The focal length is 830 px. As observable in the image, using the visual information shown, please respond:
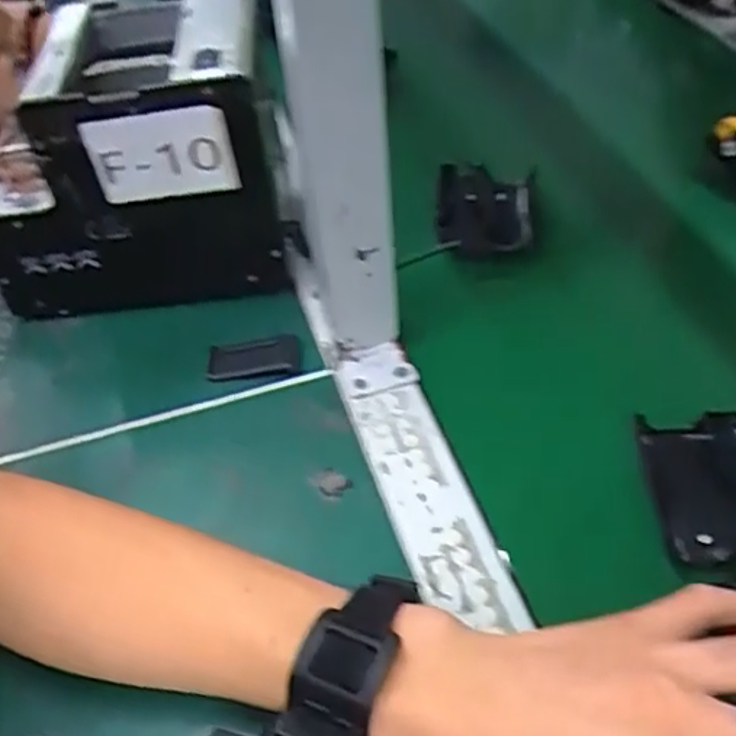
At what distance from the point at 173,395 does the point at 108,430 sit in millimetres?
43

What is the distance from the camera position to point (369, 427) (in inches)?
18.09

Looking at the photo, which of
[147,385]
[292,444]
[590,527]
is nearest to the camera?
[292,444]

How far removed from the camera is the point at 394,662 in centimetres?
30.7

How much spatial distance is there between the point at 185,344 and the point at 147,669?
0.736 feet

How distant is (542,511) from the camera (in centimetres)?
61.3

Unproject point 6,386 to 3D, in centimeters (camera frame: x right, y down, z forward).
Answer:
(-21.9, 1.2, 50.3)

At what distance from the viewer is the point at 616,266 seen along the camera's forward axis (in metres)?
0.632

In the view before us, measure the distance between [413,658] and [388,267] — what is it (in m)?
0.217

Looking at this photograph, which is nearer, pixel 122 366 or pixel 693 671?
pixel 693 671

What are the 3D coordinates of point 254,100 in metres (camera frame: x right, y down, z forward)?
(-0.061, -0.143, 0.448)

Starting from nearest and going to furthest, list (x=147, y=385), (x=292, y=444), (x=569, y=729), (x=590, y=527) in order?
(x=569, y=729)
(x=292, y=444)
(x=147, y=385)
(x=590, y=527)

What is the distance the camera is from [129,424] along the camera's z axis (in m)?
0.467

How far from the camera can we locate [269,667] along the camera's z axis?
0.319 metres

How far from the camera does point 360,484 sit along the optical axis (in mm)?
428

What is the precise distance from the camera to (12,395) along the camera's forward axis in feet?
1.640

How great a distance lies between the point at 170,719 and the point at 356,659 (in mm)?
96

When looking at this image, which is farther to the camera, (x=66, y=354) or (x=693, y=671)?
(x=66, y=354)

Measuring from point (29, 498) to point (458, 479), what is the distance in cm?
20.7

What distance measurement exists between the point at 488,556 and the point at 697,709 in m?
0.139

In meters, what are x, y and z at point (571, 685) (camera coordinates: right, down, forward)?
(0.071, 0.111, 0.285)

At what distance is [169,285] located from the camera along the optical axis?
0.521 m

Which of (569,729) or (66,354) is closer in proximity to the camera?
(569,729)
